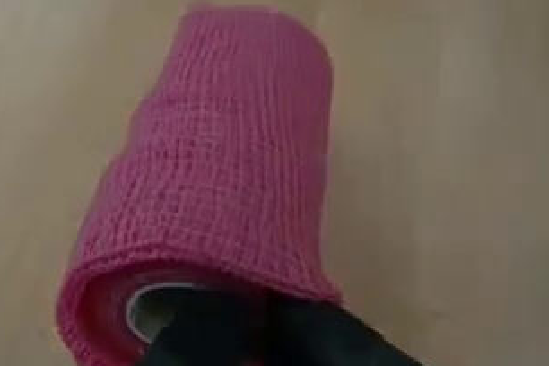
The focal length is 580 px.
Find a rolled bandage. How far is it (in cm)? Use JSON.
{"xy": [214, 191], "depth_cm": 9.8}
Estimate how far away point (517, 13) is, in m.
0.213
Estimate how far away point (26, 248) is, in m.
0.164
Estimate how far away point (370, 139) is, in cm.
18.2
